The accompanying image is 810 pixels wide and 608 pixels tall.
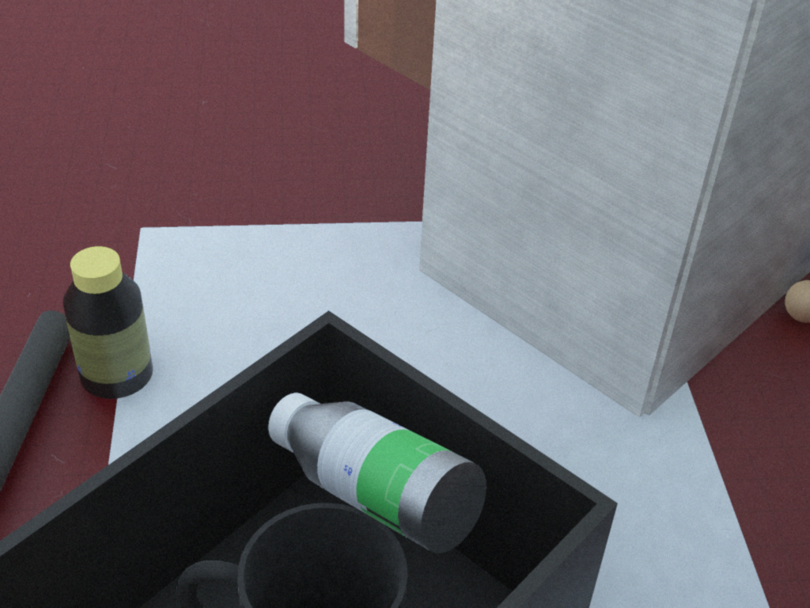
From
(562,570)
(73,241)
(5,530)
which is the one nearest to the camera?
(562,570)

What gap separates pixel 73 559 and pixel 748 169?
0.431 m

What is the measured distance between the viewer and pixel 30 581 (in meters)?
0.547

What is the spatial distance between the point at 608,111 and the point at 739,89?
85 mm

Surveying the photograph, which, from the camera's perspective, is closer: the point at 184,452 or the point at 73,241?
the point at 184,452

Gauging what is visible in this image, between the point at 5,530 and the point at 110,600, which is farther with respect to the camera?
the point at 5,530

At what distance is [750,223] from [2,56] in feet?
2.357

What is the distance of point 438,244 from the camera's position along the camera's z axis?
0.828 meters

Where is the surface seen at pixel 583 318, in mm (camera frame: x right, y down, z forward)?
(119, 10, 753)

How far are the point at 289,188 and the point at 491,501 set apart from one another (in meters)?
0.400

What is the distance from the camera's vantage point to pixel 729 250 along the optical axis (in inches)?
27.91

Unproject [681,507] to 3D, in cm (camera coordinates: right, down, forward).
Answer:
(17.3, 12.7, 70.7)

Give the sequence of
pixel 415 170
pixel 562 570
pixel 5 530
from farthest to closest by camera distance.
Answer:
pixel 415 170 → pixel 5 530 → pixel 562 570

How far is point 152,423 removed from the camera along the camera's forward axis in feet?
2.427

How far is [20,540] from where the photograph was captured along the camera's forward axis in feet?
1.731

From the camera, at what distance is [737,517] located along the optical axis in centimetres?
70.4

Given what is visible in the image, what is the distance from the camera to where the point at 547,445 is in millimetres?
739

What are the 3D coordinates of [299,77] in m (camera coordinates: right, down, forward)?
(-0.099, -0.212, 1.058)

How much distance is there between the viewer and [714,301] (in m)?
0.739

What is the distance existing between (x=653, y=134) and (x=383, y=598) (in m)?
0.296

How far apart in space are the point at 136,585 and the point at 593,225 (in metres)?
0.345

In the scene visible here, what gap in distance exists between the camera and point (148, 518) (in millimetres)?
599
